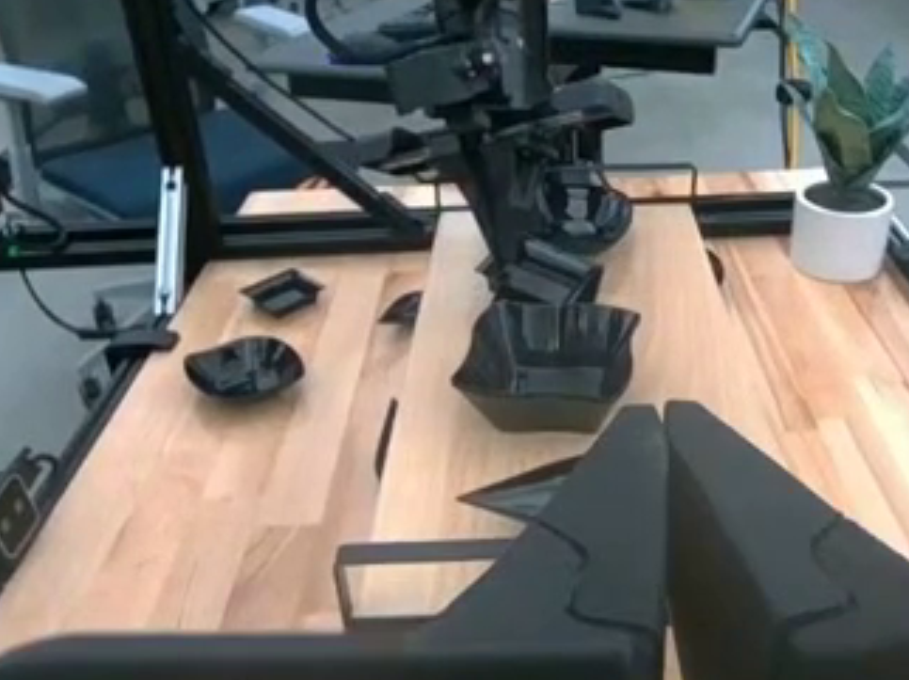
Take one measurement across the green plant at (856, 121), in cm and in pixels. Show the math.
True span ≈ 14.2 cm
Edge pixels: (835, 209), (869, 67)
Span in the image = √((869 - 835)² + (209 - 67)²) = 146 px
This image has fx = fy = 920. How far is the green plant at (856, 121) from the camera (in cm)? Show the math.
Distance from the camera = focal length × true span / span in the image = 920 × 14.2 / 146 = 89.5 cm
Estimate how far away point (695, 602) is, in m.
0.084
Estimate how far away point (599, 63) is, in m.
1.244
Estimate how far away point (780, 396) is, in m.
0.746
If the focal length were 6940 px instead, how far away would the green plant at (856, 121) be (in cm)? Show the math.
Distance from the camera = focal length × true span / span in the image = 6940 × 14.2 / 146 = 675.0 cm
